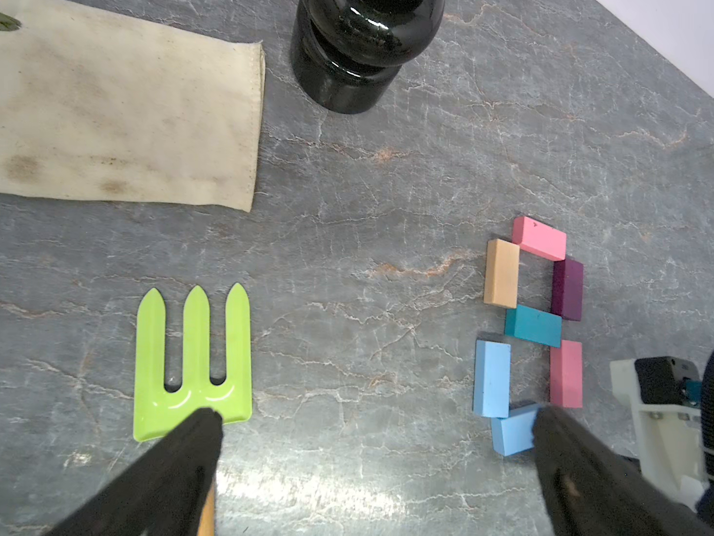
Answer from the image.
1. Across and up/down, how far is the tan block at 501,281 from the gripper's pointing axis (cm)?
right: 13 cm / down: 9 cm
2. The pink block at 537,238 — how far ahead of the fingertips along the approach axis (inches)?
10 in
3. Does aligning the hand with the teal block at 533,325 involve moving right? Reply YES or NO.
YES
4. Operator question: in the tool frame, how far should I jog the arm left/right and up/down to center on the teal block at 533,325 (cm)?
right: 16 cm / down: 13 cm
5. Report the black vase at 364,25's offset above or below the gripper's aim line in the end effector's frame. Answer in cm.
up: 11 cm
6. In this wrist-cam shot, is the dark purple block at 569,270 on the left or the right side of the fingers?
right
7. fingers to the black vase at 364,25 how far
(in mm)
210 mm
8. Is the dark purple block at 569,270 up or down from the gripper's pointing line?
down
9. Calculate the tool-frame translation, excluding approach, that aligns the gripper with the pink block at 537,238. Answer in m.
right: 0.18 m / down: 0.07 m
